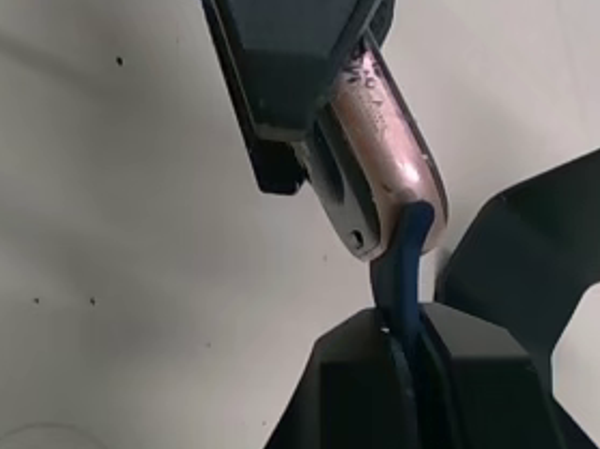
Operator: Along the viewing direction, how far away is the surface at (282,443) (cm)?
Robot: 7.2 cm
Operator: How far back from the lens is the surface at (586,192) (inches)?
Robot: 9.5 in
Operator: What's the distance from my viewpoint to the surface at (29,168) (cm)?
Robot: 16.0 cm
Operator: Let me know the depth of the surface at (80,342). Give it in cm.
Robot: 15.4 cm
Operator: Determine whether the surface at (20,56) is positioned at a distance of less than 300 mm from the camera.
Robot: yes
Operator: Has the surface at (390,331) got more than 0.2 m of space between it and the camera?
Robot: no
